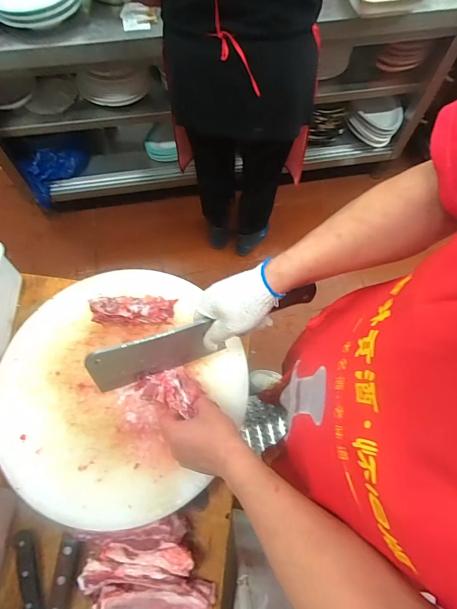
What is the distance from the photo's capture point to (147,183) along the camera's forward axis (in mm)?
1605

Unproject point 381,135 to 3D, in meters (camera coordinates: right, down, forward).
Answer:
(0.680, -0.753, 1.525)

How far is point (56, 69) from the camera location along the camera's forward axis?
1.14 meters

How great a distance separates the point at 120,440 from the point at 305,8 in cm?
93.3

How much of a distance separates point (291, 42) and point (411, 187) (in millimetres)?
642

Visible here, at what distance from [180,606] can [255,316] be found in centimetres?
45.0

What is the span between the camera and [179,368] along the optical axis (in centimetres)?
55.3

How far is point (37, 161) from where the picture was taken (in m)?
1.50

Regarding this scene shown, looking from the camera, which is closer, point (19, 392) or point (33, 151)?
point (19, 392)

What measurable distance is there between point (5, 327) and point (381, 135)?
5.303 ft

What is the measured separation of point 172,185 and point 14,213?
760mm

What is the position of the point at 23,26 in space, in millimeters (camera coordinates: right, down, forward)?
(-627, -851, 1050)

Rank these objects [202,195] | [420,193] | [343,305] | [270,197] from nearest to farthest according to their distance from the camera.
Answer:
[420,193], [343,305], [270,197], [202,195]

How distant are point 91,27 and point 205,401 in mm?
1209

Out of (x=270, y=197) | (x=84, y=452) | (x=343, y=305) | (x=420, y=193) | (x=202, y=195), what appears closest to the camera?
(x=420, y=193)

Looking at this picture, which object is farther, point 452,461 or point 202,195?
point 202,195

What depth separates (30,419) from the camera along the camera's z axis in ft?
1.80

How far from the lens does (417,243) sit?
392 mm

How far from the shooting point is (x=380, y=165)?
66.55 inches

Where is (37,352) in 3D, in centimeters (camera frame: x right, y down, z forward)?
(-33.1, 8.3, 59.6)

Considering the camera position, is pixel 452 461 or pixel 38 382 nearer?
pixel 452 461

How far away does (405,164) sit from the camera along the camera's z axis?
1742mm

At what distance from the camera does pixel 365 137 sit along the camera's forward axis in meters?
1.57
